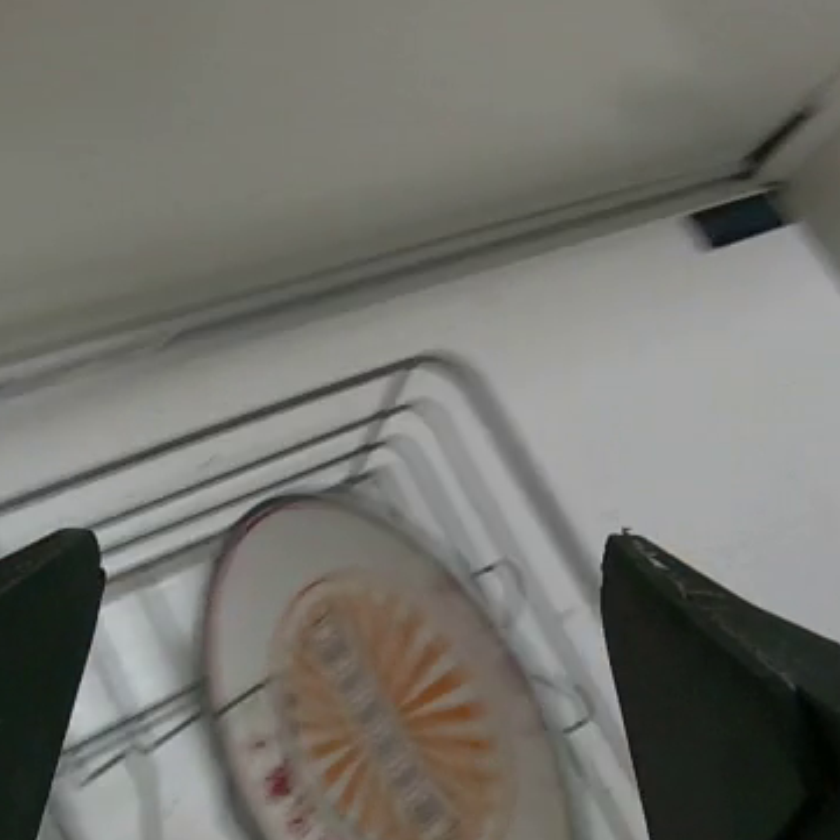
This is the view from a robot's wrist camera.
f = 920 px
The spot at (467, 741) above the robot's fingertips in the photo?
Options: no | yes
no
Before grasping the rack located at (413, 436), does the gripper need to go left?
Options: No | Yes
No
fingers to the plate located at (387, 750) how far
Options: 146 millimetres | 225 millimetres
225 millimetres
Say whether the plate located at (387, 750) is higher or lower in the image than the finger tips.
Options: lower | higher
lower
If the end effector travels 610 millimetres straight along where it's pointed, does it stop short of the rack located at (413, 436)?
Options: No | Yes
No
